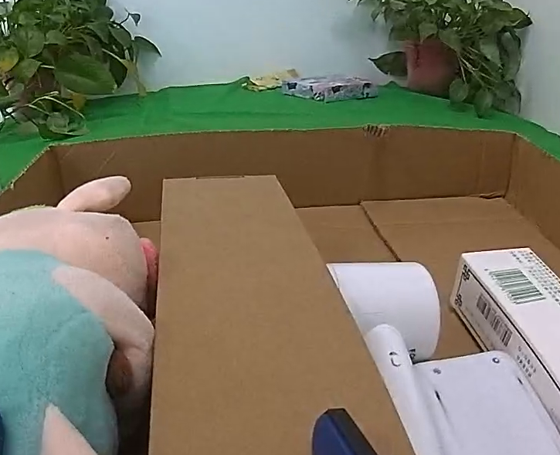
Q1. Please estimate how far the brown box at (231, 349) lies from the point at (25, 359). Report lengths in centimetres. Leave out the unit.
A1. 6.9

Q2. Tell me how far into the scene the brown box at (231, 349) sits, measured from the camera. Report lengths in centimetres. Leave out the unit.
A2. 15.8

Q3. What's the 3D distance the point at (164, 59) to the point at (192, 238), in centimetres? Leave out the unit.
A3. 96.6

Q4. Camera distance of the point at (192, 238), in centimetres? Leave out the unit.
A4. 22.9

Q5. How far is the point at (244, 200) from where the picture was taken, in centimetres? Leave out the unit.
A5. 27.3

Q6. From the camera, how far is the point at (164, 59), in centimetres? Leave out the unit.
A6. 107.3

